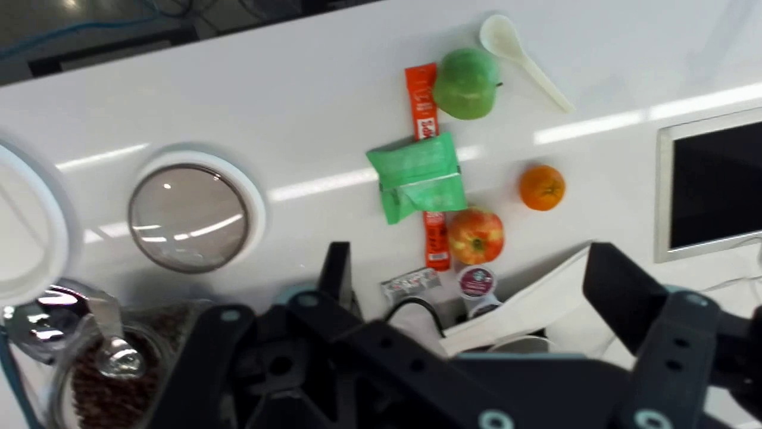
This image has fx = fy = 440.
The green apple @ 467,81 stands 6.3 cm high.
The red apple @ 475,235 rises 5.6 cm from the table.
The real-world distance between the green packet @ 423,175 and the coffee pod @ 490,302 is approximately 18.2 cm.
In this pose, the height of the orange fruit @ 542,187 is 3.7 cm.
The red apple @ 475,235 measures 6.3 cm across.
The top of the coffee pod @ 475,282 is 5.1 cm above the table.
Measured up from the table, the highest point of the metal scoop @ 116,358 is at 12.1 cm.
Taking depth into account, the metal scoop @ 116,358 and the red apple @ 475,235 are 40.9 cm apart.
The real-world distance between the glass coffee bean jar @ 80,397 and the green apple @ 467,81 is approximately 52.8 cm.
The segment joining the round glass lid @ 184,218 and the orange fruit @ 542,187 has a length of 42.3 cm.
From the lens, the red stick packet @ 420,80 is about 47.2 cm away.
